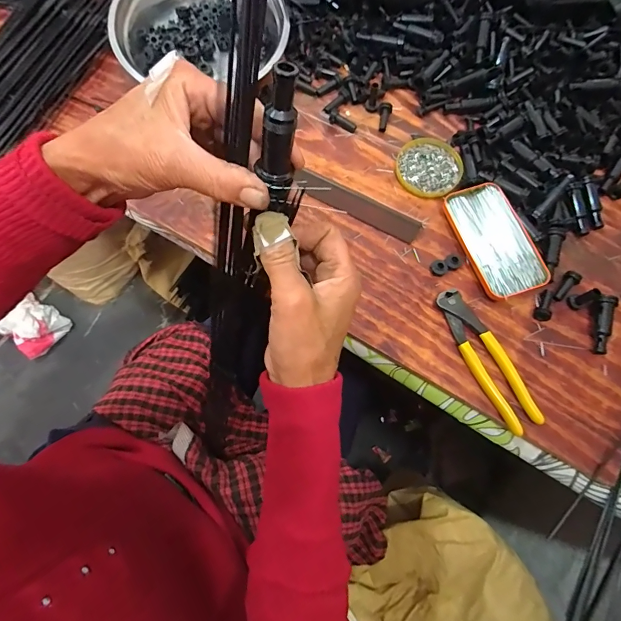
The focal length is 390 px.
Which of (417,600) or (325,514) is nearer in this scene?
(325,514)

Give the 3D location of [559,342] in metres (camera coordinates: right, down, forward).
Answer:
(0.285, 0.037, 0.446)

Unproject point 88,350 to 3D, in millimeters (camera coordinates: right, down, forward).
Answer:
(-698, 124, 1227)

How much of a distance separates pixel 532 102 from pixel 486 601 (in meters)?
0.686

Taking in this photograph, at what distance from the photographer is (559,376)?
433 millimetres

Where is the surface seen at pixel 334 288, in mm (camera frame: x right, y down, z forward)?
(16, -15, 263)

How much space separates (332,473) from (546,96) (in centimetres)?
58.5

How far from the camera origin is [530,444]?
0.429 m

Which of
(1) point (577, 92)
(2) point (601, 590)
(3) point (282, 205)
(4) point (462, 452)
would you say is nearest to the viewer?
(3) point (282, 205)

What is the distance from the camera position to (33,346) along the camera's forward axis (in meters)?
1.131

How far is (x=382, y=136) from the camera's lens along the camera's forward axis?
1.747 feet

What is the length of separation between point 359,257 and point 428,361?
0.477ft

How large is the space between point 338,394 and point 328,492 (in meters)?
0.069

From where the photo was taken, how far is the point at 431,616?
59.0cm

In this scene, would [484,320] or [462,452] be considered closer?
[484,320]

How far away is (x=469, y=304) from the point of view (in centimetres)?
45.3

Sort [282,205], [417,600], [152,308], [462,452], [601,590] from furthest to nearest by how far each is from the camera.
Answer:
[152,308]
[462,452]
[417,600]
[601,590]
[282,205]

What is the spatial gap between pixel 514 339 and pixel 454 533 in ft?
1.063

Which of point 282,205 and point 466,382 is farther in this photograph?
point 466,382

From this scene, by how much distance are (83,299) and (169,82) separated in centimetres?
116.2

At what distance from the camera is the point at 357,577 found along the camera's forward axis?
0.685 meters

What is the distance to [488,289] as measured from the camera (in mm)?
456

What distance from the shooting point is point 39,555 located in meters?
0.210
